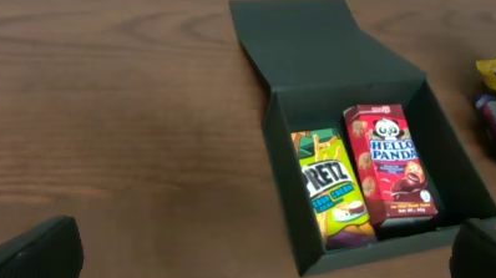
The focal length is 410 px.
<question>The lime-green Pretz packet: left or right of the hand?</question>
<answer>The lateral correction needed for the lime-green Pretz packet is to the right.</answer>
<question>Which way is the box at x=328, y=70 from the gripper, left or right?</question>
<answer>For alignment with the box at x=328, y=70, the direction of travel is right.</answer>
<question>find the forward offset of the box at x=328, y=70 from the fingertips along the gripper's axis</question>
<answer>The gripper's remaining advance to be level with the box at x=328, y=70 is 38.9 centimeters.</answer>
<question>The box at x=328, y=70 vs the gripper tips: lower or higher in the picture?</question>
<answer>In the picture, the box at x=328, y=70 appears higher than the gripper tips.</answer>
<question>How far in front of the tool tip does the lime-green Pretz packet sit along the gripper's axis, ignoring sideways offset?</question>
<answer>Only counting the approach direction, the lime-green Pretz packet is forward of the fingertip plane by 29.3 centimeters.</answer>
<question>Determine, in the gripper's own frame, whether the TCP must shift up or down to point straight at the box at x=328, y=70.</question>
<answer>In the gripper's frame, the vertical direction toward the box at x=328, y=70 is down.</answer>
